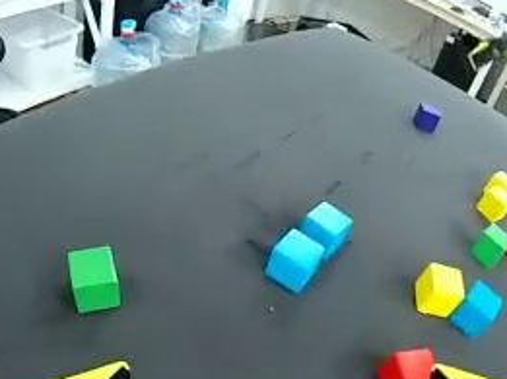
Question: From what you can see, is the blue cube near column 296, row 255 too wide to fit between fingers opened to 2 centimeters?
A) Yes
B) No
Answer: A) Yes

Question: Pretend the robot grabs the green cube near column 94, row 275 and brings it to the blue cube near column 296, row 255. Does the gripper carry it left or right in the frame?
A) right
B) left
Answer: A) right

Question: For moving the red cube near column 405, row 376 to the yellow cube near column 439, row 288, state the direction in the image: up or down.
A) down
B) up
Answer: B) up

